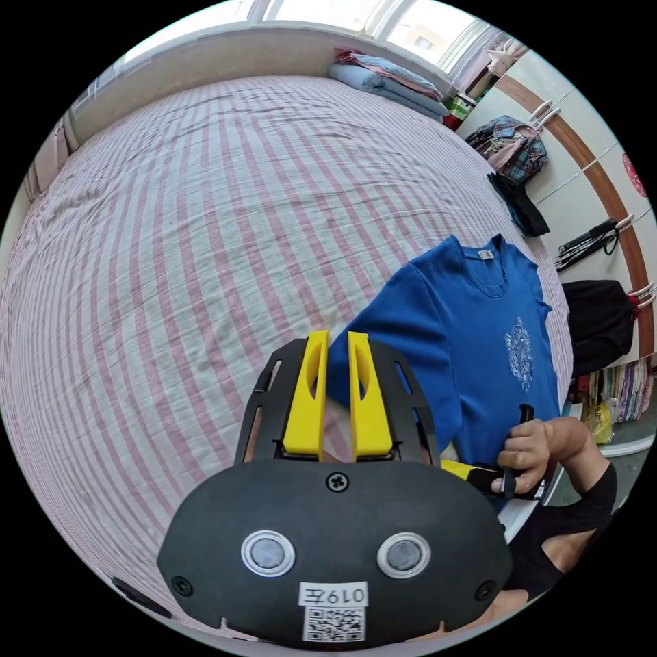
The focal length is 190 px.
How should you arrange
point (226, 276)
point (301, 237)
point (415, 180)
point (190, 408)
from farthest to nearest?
1. point (415, 180)
2. point (301, 237)
3. point (226, 276)
4. point (190, 408)

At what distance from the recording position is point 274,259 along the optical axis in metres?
0.263

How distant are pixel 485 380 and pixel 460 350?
0.102 m

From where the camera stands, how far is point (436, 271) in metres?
0.321

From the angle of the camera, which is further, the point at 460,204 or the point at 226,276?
the point at 460,204

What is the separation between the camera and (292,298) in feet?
0.855

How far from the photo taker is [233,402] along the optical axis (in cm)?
21.2

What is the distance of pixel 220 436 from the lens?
0.198 metres

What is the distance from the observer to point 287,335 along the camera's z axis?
24.8 cm

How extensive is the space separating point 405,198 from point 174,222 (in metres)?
0.472

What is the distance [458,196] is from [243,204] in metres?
0.637

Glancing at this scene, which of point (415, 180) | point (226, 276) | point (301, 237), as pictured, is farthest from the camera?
point (415, 180)

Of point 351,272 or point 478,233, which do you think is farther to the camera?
point 478,233

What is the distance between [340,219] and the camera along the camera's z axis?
1.014 feet

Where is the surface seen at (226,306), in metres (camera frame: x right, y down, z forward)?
(-0.137, -0.035, 0.232)

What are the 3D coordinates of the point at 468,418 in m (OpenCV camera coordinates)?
(0.254, 0.156, 0.280)

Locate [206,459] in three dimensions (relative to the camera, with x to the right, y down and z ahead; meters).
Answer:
(-0.158, 0.161, 0.184)

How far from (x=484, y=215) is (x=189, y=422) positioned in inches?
37.53

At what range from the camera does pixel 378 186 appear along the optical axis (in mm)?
350

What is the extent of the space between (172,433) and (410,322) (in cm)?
37.8

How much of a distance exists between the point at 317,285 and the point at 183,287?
19.3cm

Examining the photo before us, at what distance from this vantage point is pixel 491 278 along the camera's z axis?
1.270 ft

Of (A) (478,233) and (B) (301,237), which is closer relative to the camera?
(B) (301,237)
